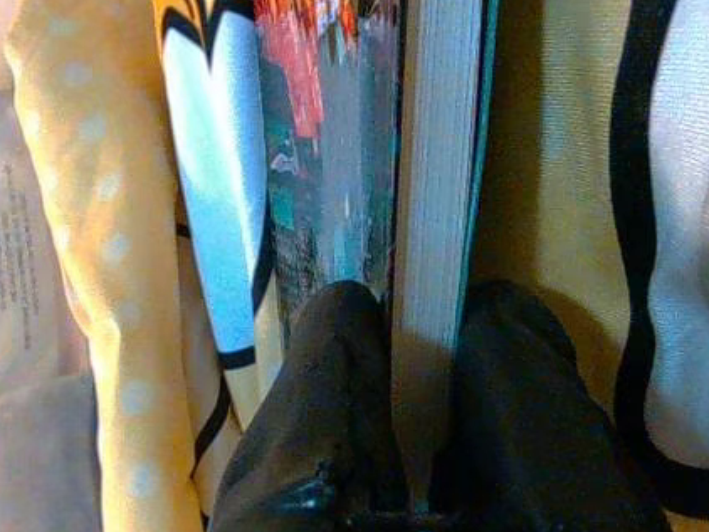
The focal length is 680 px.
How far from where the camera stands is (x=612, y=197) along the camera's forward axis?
0.299 feet

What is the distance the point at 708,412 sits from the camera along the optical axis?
0.090 m

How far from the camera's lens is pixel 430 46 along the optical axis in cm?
7.7

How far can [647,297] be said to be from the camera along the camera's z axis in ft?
0.297

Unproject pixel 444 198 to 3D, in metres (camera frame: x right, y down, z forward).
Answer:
(0.011, -0.008, 0.081)

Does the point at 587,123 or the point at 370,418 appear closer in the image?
the point at 370,418

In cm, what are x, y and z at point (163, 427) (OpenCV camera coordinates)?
(-6.2, 5.2, 22.0)

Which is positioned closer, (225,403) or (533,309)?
(533,309)

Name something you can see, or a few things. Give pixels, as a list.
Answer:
- book (378,118)

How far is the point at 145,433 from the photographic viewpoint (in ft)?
0.709

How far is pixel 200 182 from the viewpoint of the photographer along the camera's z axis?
23.6 centimetres

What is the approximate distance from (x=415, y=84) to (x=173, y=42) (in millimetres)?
187

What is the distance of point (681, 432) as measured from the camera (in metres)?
0.093

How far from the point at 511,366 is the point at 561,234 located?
0.096 ft

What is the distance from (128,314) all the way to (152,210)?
39 millimetres

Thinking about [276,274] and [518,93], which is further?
[276,274]

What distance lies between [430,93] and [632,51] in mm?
27

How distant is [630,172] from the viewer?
0.088 metres
